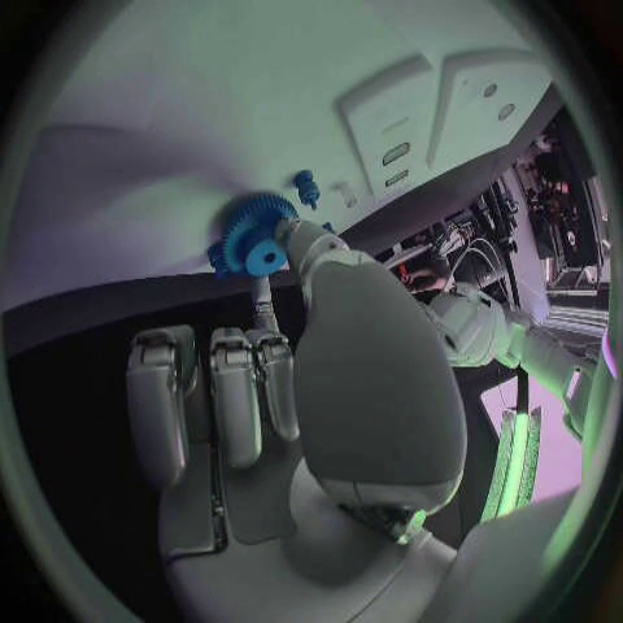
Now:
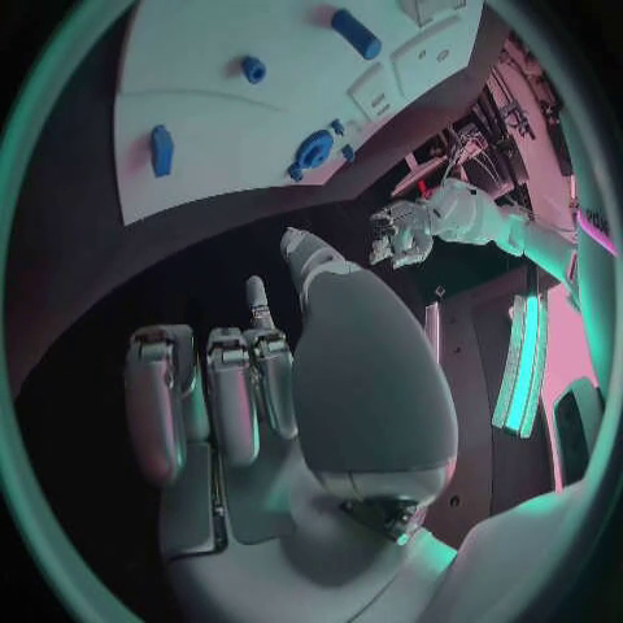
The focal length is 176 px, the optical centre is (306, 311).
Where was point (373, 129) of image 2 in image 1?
[371, 206]
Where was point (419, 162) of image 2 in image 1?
[404, 248]
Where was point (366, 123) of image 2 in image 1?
[365, 195]
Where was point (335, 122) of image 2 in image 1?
[303, 177]
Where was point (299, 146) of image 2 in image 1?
[222, 215]
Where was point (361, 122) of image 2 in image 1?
[357, 190]
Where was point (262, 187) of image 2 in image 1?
[169, 275]
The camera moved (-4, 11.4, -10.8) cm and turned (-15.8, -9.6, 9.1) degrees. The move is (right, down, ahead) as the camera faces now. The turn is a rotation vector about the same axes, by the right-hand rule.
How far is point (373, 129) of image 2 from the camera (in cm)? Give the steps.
In image 1: (371, 206)
Lens distortion: too large to triangulate
Depth by eye ≈ 25.4 cm
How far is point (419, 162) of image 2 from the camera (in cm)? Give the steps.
In image 1: (404, 248)
Lens distortion: too large to triangulate
Depth by eye ≈ 114.9 cm
